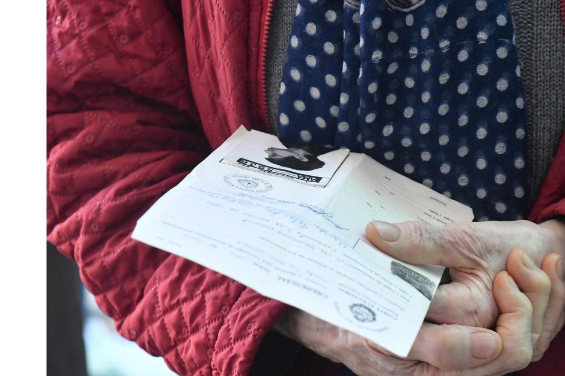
Operator: How far is the open booklet at [306, 232] from where the picture was taken?
[a] 22.2 centimetres
[b] 105.0 centimetres
[c] 228.0 centimetres
[d] 48.3 centimetres
Robot: [d] 48.3 centimetres
